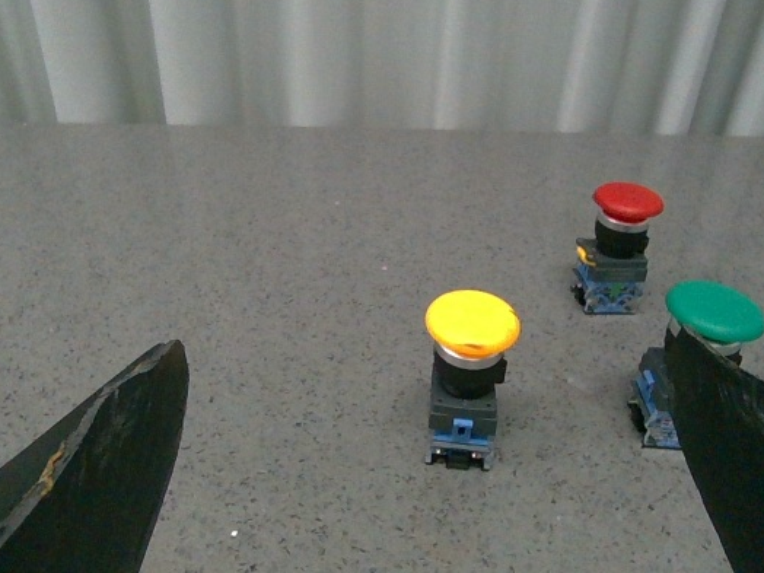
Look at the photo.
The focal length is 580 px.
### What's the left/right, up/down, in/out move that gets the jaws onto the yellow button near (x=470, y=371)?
Right 1.3 inches; down 4.0 inches; forward 3.9 inches

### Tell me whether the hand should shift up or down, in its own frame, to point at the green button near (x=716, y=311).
Down

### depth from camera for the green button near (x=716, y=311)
9.7 inches

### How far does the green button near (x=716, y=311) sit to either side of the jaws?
Right 5.5 inches

